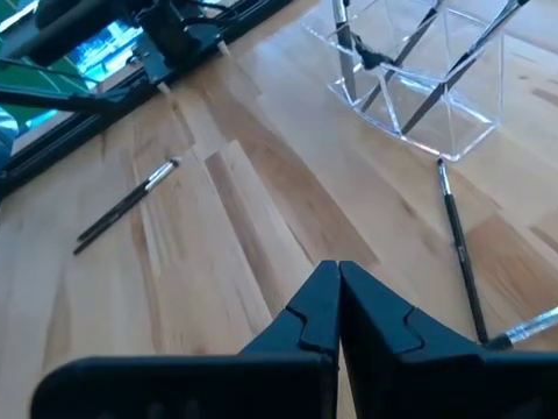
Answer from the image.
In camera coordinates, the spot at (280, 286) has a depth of 284 mm.
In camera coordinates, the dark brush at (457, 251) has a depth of 237 mm.
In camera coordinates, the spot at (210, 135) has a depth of 446 mm.
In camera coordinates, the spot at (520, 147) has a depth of 260 mm.
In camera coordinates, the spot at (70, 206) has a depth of 490 mm.
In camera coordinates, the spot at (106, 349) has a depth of 325 mm.
